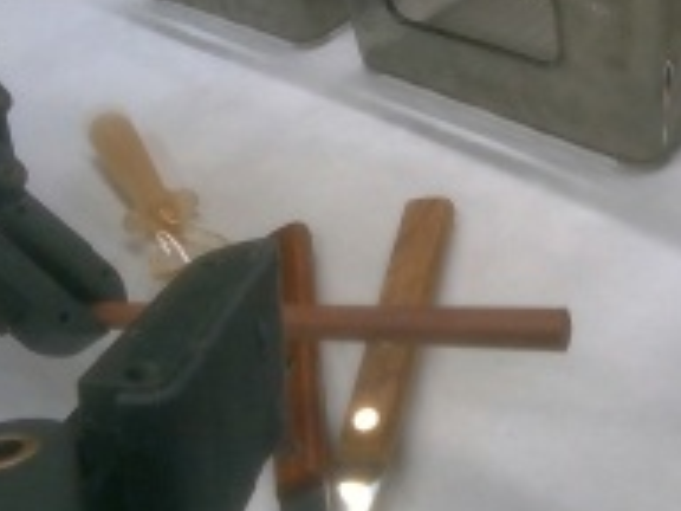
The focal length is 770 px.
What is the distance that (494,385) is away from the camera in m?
0.203

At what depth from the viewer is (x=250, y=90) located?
35.1cm

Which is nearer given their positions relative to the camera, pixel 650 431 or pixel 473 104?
pixel 650 431

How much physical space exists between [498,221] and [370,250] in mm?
43

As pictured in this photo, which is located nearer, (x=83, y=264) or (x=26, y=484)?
(x=26, y=484)

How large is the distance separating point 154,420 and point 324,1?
12.57 inches

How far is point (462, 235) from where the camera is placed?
248mm

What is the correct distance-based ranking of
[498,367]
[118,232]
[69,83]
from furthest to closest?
[69,83] → [118,232] → [498,367]

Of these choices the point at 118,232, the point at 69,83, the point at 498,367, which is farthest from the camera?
the point at 69,83

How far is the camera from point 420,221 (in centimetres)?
24.1

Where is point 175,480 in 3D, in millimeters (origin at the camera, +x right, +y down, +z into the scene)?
(-14, 20, 71)

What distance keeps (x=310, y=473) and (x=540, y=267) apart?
0.307ft

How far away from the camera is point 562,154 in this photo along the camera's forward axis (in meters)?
0.263

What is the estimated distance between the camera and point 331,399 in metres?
0.215

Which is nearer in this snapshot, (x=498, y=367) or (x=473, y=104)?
(x=498, y=367)

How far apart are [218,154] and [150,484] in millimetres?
258

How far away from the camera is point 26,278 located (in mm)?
209

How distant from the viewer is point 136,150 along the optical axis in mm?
323

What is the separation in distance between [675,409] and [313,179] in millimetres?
157

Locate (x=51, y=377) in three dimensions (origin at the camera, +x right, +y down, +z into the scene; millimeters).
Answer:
(-86, 37, 249)

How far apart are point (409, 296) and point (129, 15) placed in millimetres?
298

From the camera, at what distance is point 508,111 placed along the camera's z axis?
28.1 cm

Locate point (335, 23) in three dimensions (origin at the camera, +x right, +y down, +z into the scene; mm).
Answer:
(-2, -111, 369)
